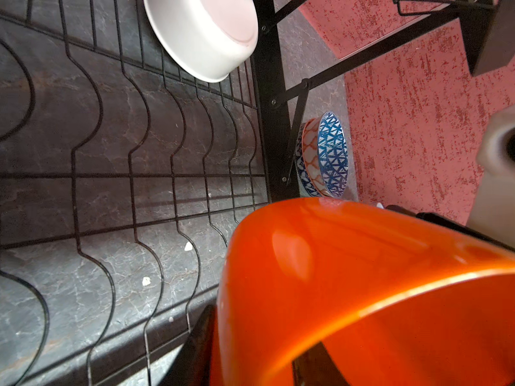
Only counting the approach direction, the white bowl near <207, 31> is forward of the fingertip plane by 6.5 inches.
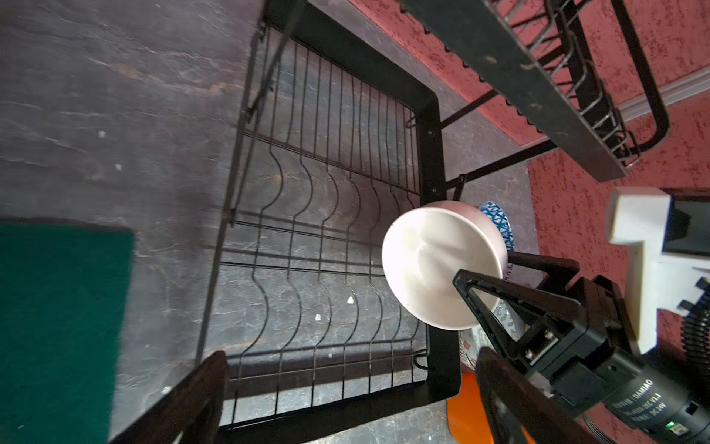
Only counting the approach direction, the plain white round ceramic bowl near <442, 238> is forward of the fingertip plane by 5.7 inches.
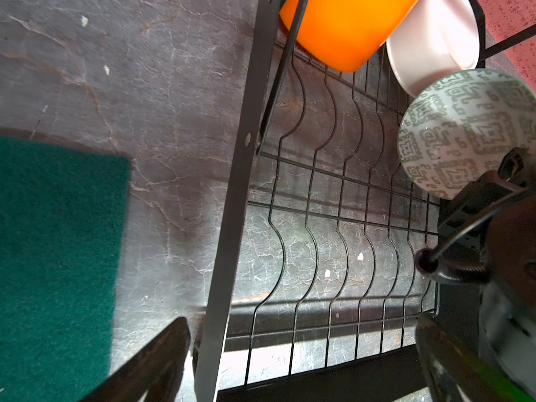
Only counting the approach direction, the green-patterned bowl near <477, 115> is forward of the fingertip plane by 7.0 inches.
